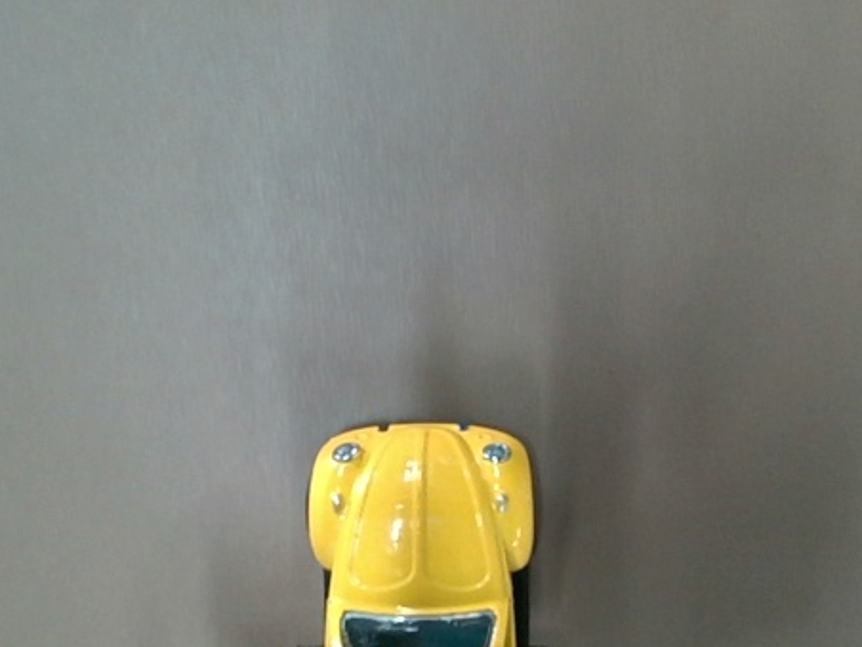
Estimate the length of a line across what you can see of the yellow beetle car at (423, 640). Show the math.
Actual size ≈ 3.7 cm
Endpoints: (325, 640), (515, 640)
Apparent size = 515 - 325 = 190 px
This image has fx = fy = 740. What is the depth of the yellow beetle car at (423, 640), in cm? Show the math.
Distance = focal length · actual size / apparent size = 740 · 3.7 / 190 = 14.4 cm
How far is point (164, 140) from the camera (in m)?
0.161
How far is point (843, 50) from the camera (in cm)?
16.0
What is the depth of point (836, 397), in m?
0.167
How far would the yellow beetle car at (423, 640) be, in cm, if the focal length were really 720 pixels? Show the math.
Distance = focal length · actual size / apparent size = 720 · 3.7 / 190 = 14.0 cm
